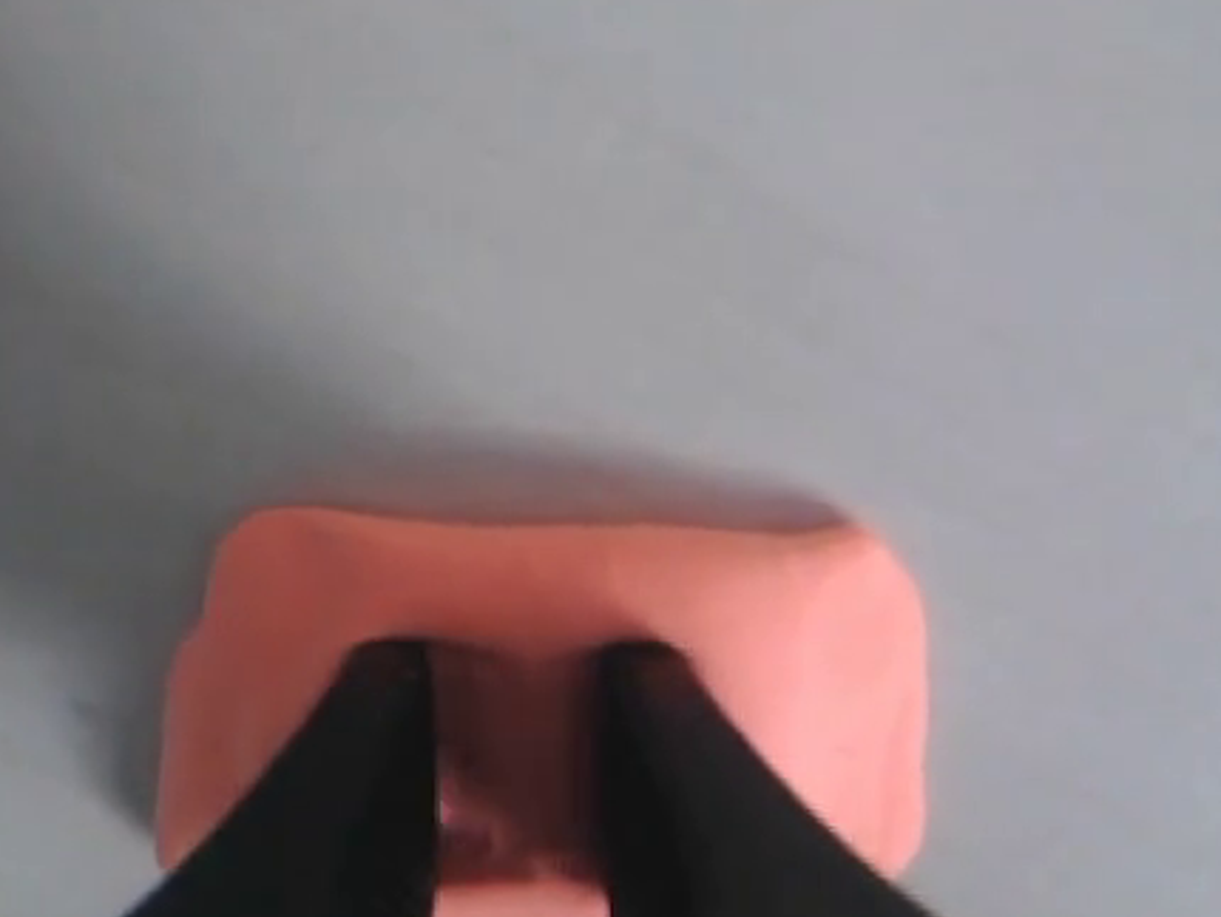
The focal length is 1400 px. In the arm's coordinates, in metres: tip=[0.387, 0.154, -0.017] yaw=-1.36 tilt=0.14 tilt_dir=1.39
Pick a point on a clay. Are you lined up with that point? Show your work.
Clay: pixel (810, 628)
Where the gripper would land: (525, 751)
Error right in the picture ≈ 0.022 m
Error up in the picture ≈ 0.014 m
Picture right, in the arm's axes = (cos(yaw), sin(yaw)) = (cos(-1.36), sin(-1.36)) = (0.209, -0.978)
Picture up, in the arm's axes = (-sin(yaw), cos(yaw)) = (0.978, 0.209)
Move = error right · picture right + error up · picture up = 0.022 · (0.209, -0.978) + 0.014 · (0.978, 0.209) = (0.018, -0.019) m
Target = tip + move = (0.387, 0.154) + (0.018, -0.019) = (0.405, 0.135) m
Distance to move = √(0.018² + (-0.019)²) = 0.026 m
Lined up (within 0.02 m)? 0.026 ≥ 0.02, so no
